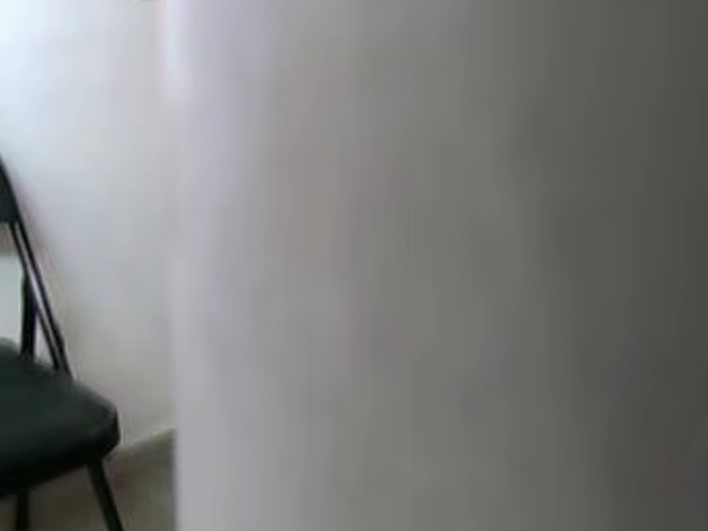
i need the depth for the spot at (259,31)
Use cm. Answer: About 11.8 centimetres
what depth is the spot at (661,486) at
Use cm. Answer: About 7.6 centimetres
What's the range from the camera to the spot at (694,484)? Use cm. Answer: About 7.5 centimetres
Depth to the spot at (333,44), please. Use cm. Answer: About 8.8 centimetres
What's the straight distance from the spot at (667,236) over to the spot at (259,31)? Use cm. Answer: About 6.8 centimetres
